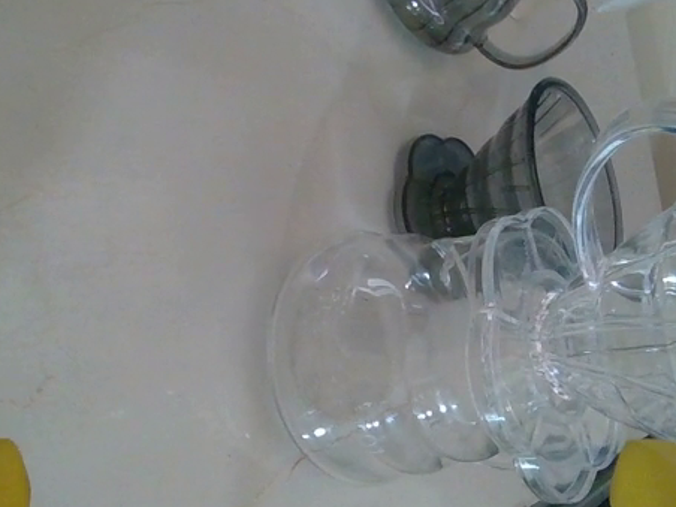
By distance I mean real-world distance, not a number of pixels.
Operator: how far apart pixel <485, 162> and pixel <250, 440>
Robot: Roughly 0.169 m.
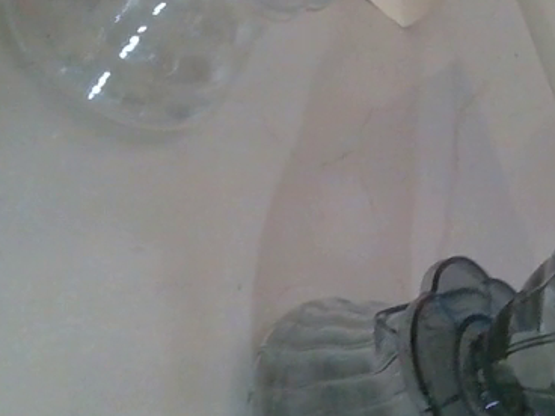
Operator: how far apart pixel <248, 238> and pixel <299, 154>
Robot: Roughly 0.075 m.
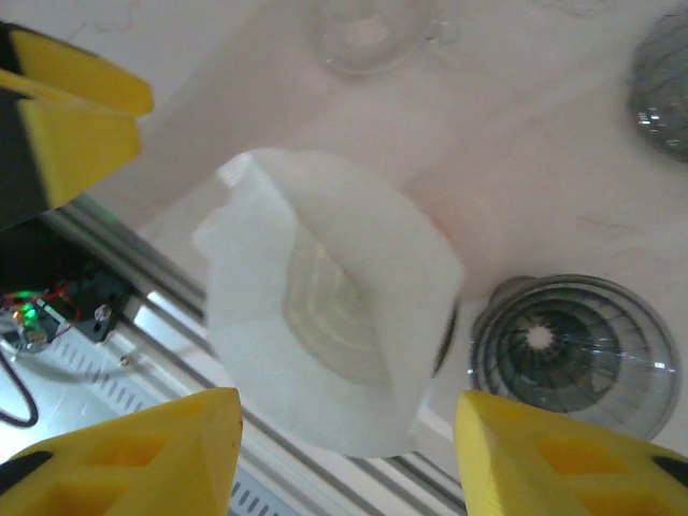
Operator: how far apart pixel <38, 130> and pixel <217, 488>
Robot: Roughly 0.120 m.
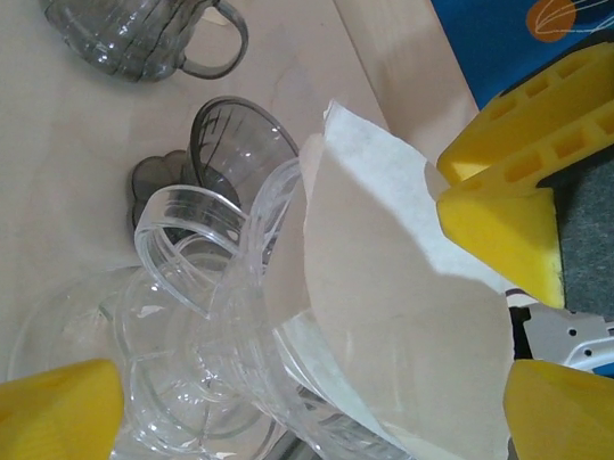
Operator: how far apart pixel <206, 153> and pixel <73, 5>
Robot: Roughly 0.120 m.
